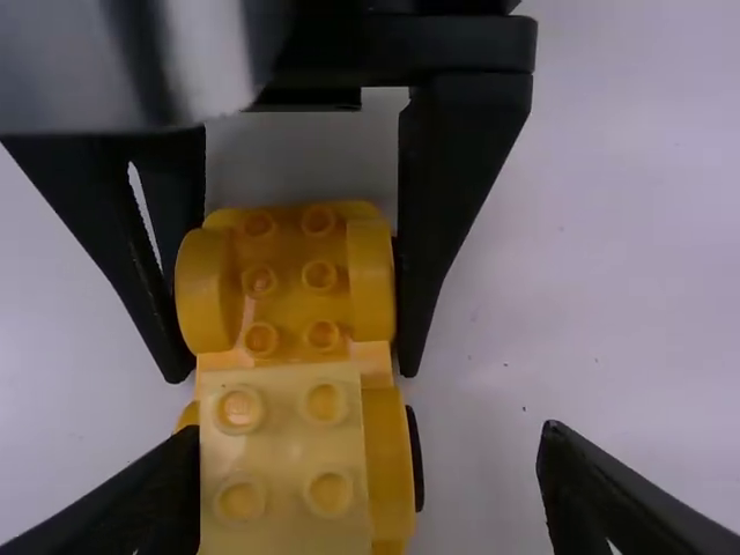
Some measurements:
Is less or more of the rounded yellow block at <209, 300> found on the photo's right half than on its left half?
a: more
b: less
b: less
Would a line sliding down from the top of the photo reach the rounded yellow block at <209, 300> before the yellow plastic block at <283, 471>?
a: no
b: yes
b: yes
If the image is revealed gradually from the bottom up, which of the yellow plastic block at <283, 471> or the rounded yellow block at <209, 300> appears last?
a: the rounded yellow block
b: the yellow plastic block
a: the rounded yellow block
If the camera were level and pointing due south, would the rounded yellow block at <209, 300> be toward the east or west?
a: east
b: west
a: east
